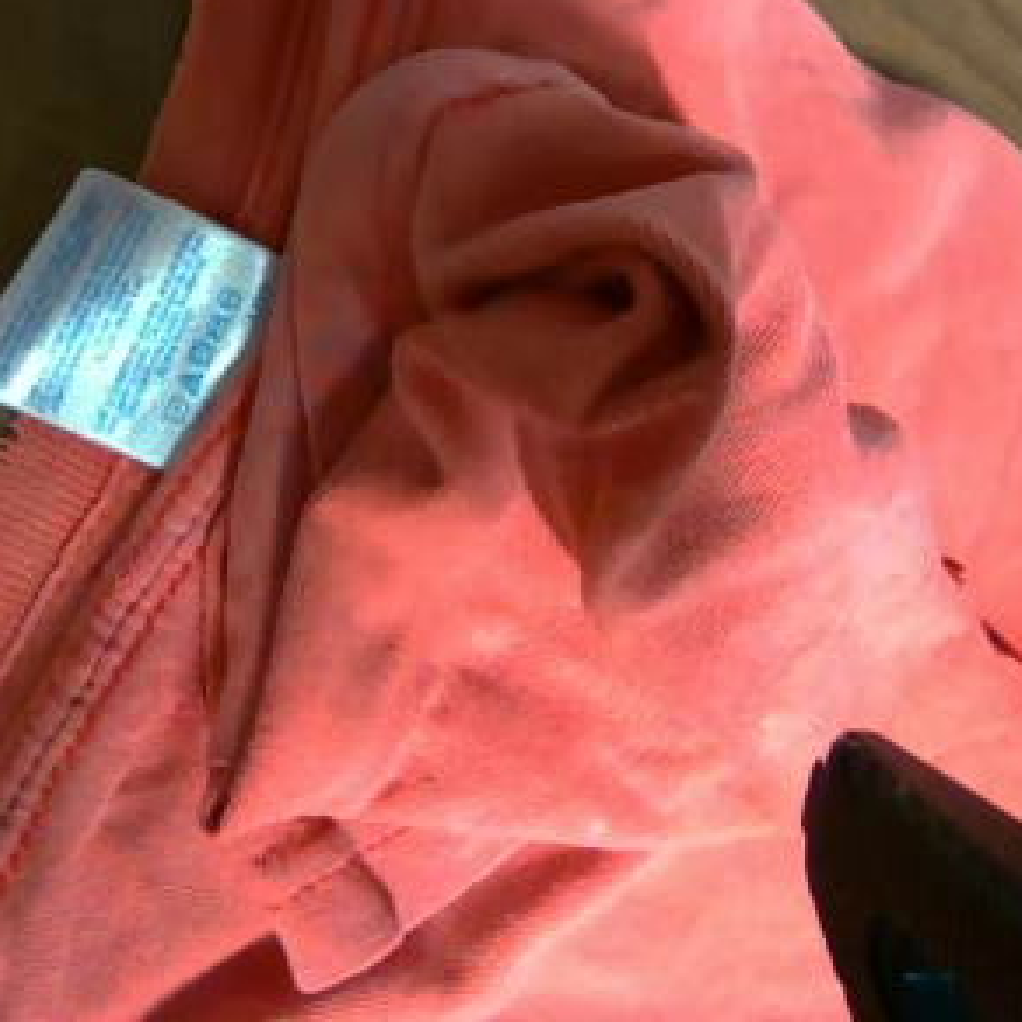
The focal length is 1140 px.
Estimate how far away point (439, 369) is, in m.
0.143
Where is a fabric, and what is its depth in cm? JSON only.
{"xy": [726, 456], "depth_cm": 13.9}
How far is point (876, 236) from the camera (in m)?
0.196
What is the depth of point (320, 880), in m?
0.156
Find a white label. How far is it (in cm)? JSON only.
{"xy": [113, 341], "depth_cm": 14.1}
